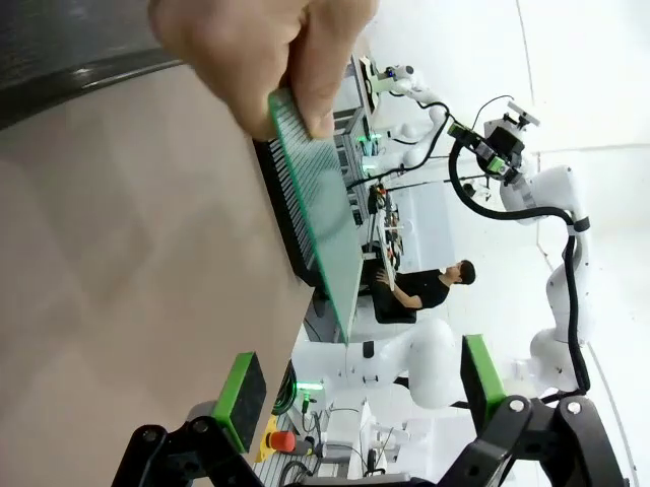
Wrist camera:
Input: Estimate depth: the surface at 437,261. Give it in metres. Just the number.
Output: 2.50
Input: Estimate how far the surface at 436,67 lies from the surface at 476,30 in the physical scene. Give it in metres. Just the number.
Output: 0.63
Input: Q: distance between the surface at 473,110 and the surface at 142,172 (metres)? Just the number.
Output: 4.11
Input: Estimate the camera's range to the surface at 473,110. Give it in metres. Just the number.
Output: 3.67
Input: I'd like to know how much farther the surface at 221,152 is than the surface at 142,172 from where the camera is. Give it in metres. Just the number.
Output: 0.14
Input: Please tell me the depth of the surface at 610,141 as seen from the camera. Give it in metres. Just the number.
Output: 3.41
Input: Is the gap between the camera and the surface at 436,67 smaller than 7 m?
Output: Yes.
